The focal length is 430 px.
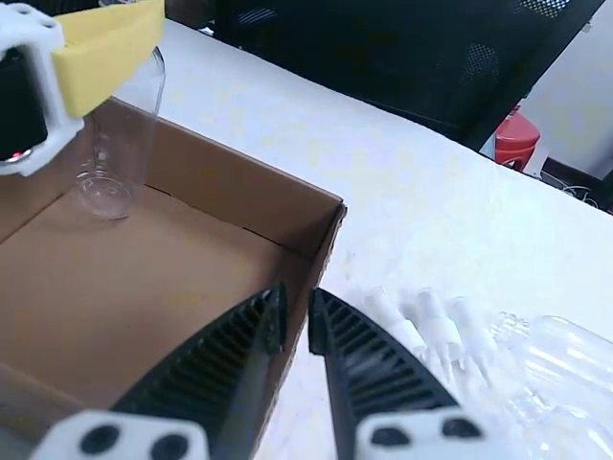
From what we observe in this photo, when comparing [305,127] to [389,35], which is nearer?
[305,127]

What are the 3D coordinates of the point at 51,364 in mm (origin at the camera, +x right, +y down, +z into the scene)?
(-108, 61, 188)

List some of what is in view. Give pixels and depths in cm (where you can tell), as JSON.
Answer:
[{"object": "box", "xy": [145, 288], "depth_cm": 22.3}, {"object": "bottle", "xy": [116, 144]}]

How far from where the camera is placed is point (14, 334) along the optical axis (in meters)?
0.192

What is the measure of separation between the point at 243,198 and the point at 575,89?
161.2 cm

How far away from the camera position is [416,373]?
9.1 centimetres

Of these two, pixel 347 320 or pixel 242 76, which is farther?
pixel 242 76

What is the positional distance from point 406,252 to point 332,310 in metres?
0.196

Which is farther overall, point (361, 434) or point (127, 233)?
point (127, 233)

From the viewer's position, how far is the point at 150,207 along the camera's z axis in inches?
10.19

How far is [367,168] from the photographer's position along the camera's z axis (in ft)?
1.216

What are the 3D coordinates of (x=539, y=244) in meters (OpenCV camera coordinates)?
(0.192, 0.017, 0.353)

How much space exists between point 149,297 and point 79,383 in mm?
50

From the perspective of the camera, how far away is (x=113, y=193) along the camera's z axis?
23.8 cm

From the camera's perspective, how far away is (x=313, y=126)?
1.306ft

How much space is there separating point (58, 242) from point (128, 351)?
73mm

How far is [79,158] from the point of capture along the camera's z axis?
238 millimetres

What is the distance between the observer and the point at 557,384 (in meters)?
0.257
